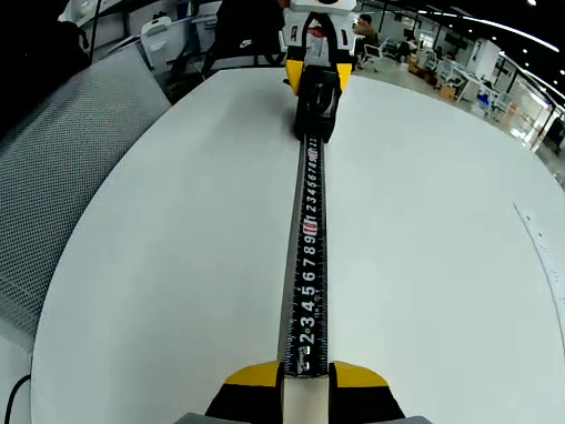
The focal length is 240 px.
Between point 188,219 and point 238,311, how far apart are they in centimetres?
9.0

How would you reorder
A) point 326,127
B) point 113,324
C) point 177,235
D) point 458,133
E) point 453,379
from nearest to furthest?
point 453,379
point 113,324
point 177,235
point 326,127
point 458,133

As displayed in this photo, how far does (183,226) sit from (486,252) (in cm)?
28.5

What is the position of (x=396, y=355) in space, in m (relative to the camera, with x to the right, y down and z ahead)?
(0.071, 0.089, 0.115)

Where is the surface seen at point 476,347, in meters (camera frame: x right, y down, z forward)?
(0.146, 0.098, 0.109)

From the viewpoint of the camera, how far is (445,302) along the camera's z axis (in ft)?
0.448

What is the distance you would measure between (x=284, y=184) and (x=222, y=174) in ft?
0.202

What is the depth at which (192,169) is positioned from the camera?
8.99 inches

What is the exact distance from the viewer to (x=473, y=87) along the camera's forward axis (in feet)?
9.120

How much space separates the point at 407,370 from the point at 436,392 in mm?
30

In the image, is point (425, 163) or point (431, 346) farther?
point (425, 163)

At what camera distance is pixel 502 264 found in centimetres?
15.8

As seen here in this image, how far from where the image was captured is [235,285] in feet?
0.484

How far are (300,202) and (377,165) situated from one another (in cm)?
11.1

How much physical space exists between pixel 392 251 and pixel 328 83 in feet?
0.624

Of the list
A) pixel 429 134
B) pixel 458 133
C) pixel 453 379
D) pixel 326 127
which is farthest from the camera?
pixel 458 133

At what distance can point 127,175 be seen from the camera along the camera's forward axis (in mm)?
229

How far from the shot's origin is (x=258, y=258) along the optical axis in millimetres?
162

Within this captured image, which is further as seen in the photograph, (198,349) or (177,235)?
(177,235)

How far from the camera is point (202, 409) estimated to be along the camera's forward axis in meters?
0.094

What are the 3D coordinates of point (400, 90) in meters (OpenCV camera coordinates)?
(0.288, -0.328, 0.495)

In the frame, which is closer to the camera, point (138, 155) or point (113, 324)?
point (113, 324)

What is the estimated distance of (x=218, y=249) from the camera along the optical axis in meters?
0.166
